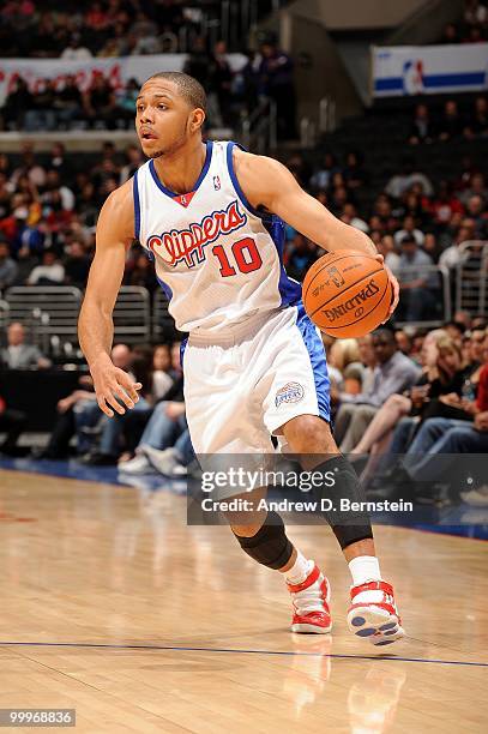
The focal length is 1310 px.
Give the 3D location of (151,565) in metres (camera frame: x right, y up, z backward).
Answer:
(-0.51, -1.10, -7.28)

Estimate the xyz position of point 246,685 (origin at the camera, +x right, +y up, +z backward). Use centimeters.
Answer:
(1, -108, -443)

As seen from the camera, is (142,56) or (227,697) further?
(142,56)

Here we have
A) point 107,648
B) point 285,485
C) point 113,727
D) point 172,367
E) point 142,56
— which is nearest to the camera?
point 113,727

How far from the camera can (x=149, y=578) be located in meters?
6.81

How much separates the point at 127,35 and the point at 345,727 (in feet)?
69.5

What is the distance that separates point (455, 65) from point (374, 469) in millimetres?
12199

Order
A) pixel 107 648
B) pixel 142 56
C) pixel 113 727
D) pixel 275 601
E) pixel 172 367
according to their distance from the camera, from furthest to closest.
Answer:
pixel 142 56 > pixel 172 367 > pixel 275 601 > pixel 107 648 > pixel 113 727

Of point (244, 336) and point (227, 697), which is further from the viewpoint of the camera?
point (244, 336)

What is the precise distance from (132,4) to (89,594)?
2025cm

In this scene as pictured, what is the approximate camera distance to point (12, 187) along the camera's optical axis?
2128cm

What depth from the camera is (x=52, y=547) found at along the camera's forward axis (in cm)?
796

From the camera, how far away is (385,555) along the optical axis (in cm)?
768

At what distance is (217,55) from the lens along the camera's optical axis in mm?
22188

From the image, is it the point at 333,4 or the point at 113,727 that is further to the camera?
the point at 333,4

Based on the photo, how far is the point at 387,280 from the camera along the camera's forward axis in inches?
187

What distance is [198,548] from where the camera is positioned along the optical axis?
8.00 metres

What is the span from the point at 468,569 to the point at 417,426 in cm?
277

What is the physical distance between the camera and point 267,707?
4113 millimetres

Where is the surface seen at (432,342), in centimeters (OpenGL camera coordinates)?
(147, 19, -1024)

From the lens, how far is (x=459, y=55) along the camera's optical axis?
2055 centimetres

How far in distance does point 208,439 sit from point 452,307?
10.6 meters

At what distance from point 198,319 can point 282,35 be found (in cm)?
1911
